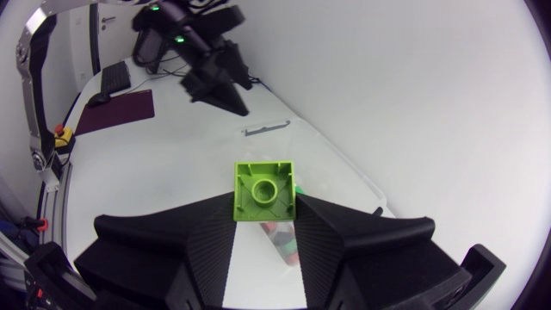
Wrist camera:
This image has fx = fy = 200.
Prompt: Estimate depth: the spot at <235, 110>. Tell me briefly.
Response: The spot at <235, 110> is at a depth of 10.0 inches.

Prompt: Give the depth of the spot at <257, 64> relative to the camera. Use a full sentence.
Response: In camera coordinates, the spot at <257, 64> has a depth of 40.8 inches.

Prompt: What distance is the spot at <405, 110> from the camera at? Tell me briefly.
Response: The depth of the spot at <405, 110> is 17.6 inches.

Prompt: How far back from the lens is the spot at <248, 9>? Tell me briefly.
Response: The depth of the spot at <248, 9> is 39.3 inches.

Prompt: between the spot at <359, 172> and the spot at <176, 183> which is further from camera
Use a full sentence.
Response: In terms of distance to the camera, between the spot at <359, 172> and the spot at <176, 183> the larger belongs to the spot at <176, 183>.

